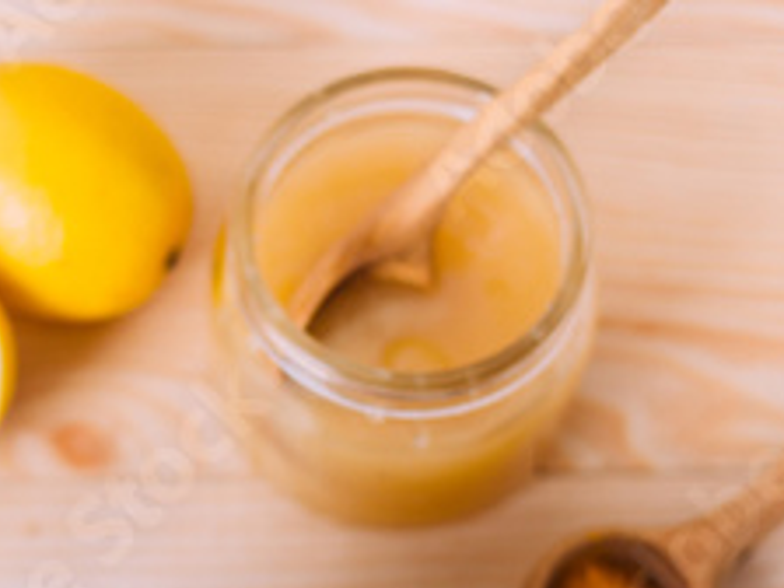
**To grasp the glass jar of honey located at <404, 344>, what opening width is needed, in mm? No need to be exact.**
approx. 97 mm

